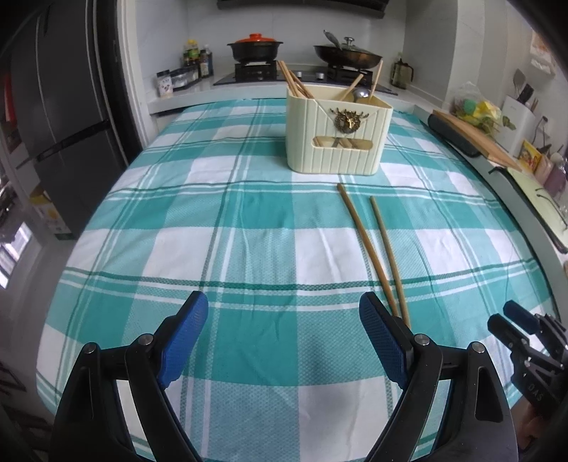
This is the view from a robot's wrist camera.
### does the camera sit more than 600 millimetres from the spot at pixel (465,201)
No

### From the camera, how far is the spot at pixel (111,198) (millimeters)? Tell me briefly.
It's about 306 millimetres away.

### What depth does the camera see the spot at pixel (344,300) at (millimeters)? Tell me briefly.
About 200 millimetres from the camera.

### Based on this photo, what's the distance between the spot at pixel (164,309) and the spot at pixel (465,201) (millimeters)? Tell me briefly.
It comes to 513 millimetres.

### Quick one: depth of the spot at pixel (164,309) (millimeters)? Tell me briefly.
Maybe 187 millimetres.

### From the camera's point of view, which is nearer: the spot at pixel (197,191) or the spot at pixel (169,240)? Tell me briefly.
The spot at pixel (169,240) is closest.

